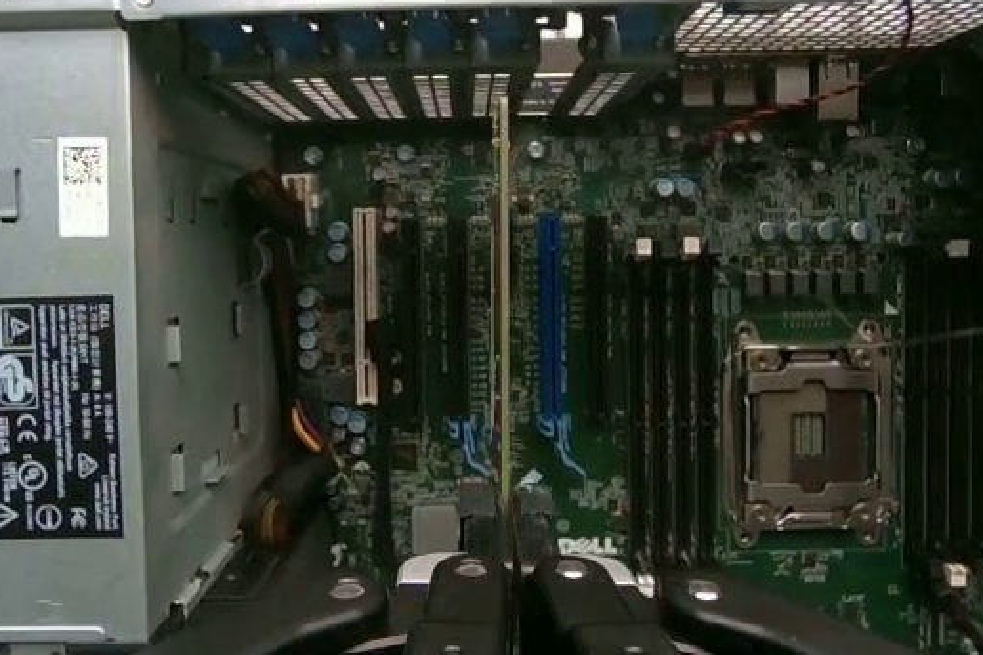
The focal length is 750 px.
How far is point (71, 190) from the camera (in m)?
0.194
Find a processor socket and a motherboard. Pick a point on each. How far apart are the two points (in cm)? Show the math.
Processor socket: pixel (806, 405), depth: about 33.4 cm
Motherboard: pixel (754, 363), depth: about 33.1 cm
Gap across the image: about 3.1 cm
Depth gap = 33.4 - 33.1 = 0.3 cm
Distance = sqrt(gap across the image^2 + depth gap^2) = sqrt(3.1^2 + 0.3^2) = 3.1 cm
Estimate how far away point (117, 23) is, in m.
0.192
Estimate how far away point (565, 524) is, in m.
0.338
